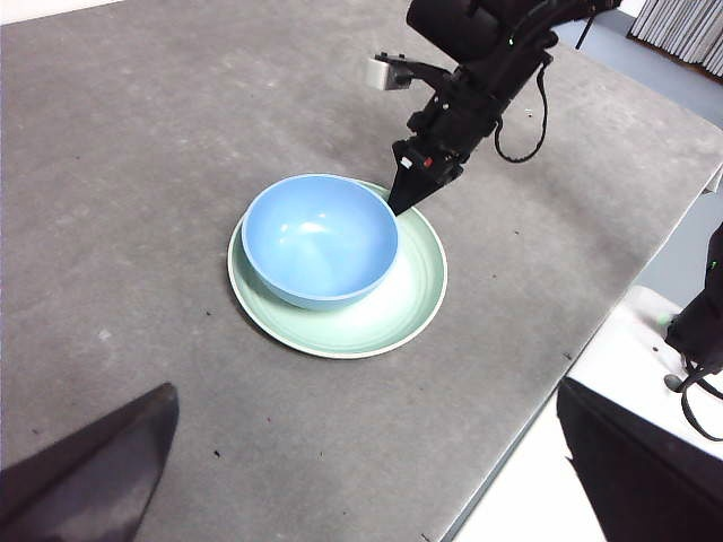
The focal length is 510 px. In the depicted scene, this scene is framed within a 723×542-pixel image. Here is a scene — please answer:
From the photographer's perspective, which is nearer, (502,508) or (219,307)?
(502,508)

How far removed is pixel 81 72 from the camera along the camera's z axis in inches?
24.47

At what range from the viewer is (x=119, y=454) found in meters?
0.098

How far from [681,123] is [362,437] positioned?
2.496 ft

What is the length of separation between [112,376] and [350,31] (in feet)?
2.143

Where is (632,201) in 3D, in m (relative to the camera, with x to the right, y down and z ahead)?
(0.337, -0.090, 0.663)

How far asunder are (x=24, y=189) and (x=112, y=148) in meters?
0.096

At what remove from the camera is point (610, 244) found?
1.965ft

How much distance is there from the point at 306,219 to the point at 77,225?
0.210 metres

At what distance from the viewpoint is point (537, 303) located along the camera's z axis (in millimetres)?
518

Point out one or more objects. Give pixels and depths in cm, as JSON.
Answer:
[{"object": "bowl", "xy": [321, 236], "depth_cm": 51.1}, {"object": "plate", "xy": [395, 305], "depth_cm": 48.2}]

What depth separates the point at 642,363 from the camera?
19.15 inches

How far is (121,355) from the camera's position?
1.317 feet

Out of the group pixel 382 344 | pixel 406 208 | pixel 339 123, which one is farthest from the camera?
pixel 339 123

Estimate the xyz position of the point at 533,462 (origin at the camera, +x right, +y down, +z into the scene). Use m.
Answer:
(0.128, 0.149, 0.402)

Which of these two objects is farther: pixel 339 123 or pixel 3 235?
pixel 339 123

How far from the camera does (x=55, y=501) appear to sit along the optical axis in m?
0.082

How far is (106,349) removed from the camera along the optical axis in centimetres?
40.3
